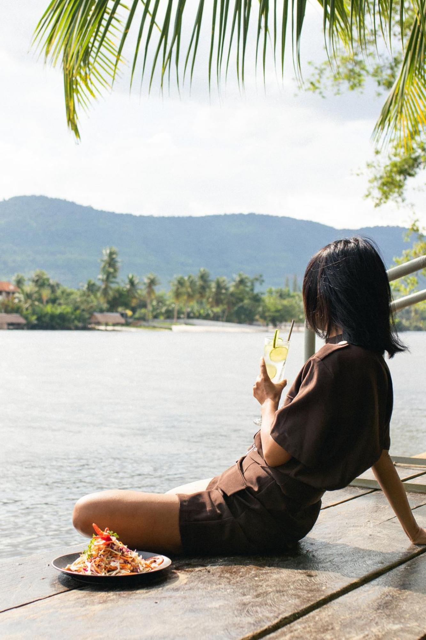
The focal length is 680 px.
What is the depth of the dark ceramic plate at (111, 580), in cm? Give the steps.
Opposite edges: (51, 565), (171, 563)
Actual size ≈ 36.5 cm
Size in the image = √((171 - 51)² + (565 - 563)²) = 120 px
Distance = focal length × actual size / size in the image = 680 × 36.5 / 120 = 206.8 cm
